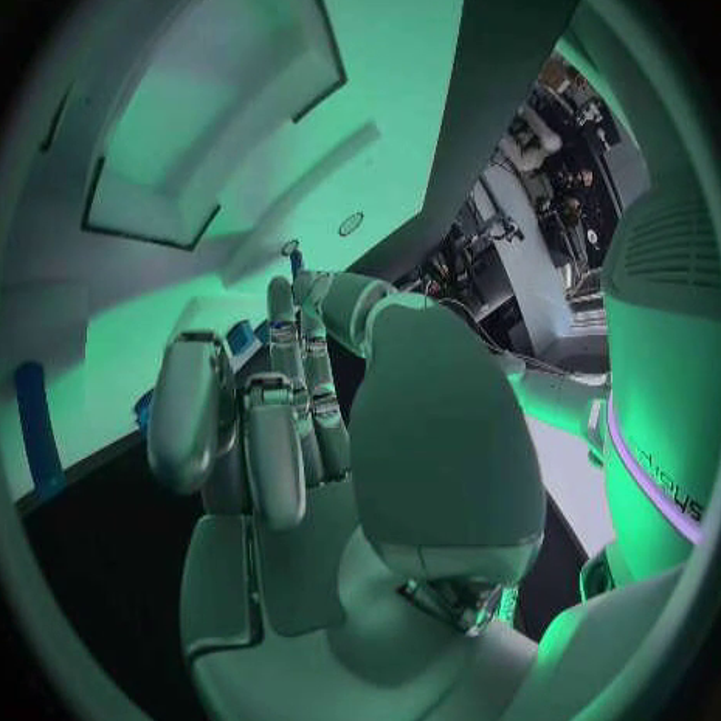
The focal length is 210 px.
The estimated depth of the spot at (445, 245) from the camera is 21.4 in.
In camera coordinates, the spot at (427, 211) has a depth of 9.7 in.
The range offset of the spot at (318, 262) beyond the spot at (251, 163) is 4.6 in.
